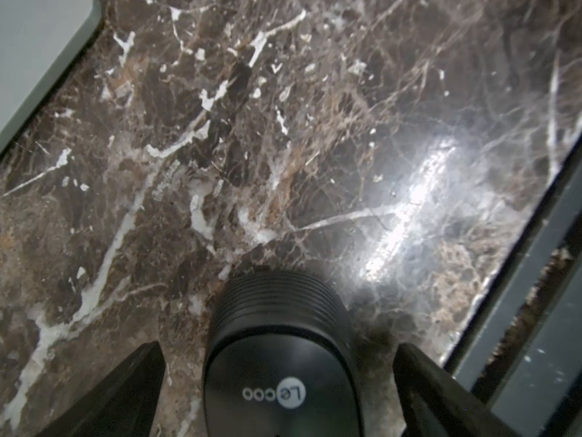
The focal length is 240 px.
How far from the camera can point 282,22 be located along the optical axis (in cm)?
10.4

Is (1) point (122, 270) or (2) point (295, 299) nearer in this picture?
(2) point (295, 299)

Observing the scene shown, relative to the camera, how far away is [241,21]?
10.5 centimetres

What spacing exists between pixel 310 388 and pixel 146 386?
57mm

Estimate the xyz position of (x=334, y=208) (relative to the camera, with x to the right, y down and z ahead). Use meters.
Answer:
(0.018, -0.004, 0.105)

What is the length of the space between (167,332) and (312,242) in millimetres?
78

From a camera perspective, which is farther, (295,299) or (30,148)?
(30,148)

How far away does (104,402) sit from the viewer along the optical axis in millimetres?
63

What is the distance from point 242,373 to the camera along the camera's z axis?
0.261ft

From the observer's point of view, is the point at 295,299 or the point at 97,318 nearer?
the point at 295,299

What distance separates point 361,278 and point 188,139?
0.10 meters

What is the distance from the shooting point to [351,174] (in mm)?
105

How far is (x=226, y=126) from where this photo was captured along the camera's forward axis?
0.350ft

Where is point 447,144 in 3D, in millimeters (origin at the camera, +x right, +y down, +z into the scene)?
(63, -28, 103)

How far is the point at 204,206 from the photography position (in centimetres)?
10.8

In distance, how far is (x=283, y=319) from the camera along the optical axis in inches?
3.16

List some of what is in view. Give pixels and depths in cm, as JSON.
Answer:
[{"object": "black mouse", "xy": [282, 363], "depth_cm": 7.8}, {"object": "black rail", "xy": [554, 303], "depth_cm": 10.2}]

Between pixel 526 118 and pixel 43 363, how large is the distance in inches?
9.44
